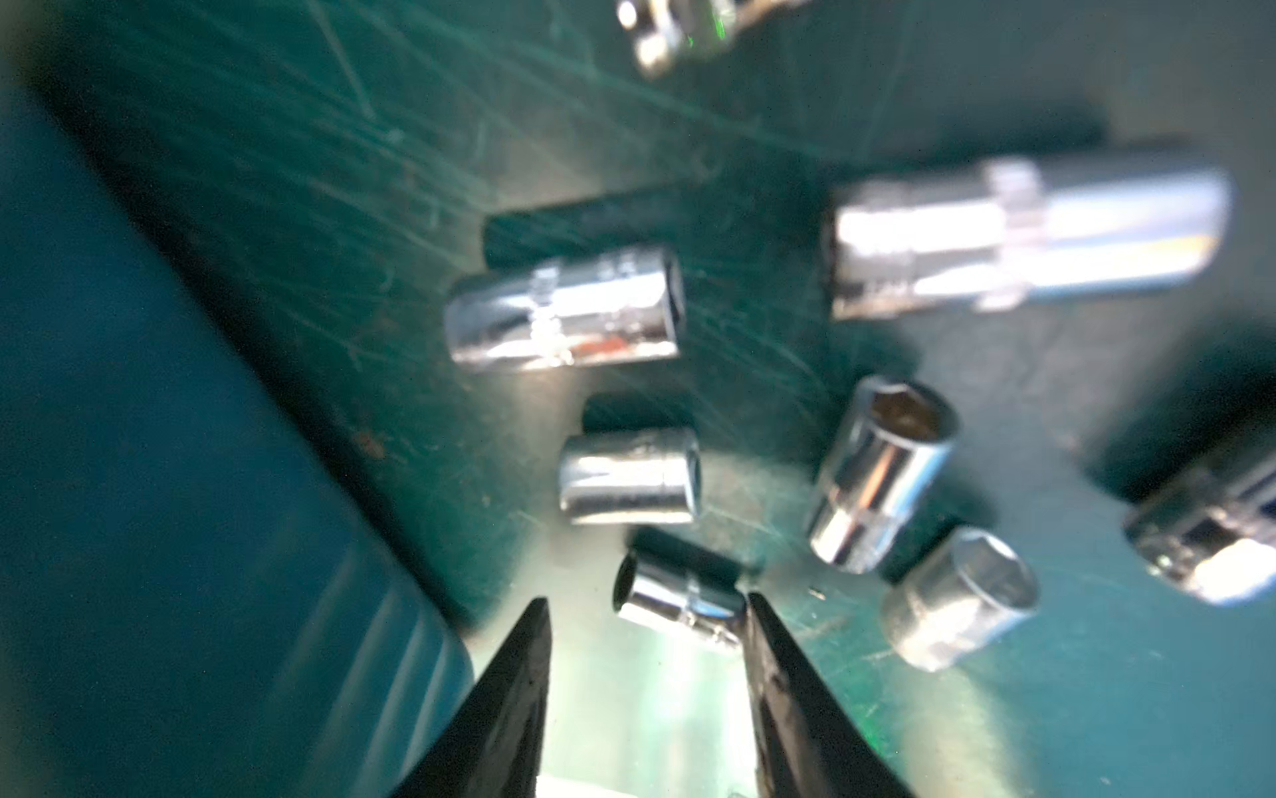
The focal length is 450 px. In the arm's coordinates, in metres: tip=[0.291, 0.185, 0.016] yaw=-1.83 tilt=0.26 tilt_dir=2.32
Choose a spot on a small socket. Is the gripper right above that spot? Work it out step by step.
Small socket: at (679, 600)
Going straight down, the gripper lands at: (644, 592)
Gap right in the image ≈ 0.008 m
Gap up in the image ≈ 0.016 m
Image right, in the arm's axes = (cos(yaw), sin(yaw)) = (cos(-1.83), sin(-1.83)) = (-0.256, -0.967)
Image up, in the arm's axes = (-sin(yaw), cos(yaw)) = (0.967, -0.256)
Move = gap right × image right + gap up × image up = 0.008 × (-0.256, -0.967) + 0.016 × (0.967, -0.256) = (0.013, -0.012) m
Target = tip + move = (0.291, 0.185) + (0.013, -0.012) = (0.304, 0.173) m
Distance to move = √(0.013² + (-0.012)²) = 0.018 m
Lined up (within 0.02 m)? 0.018 < 0.02, so yes
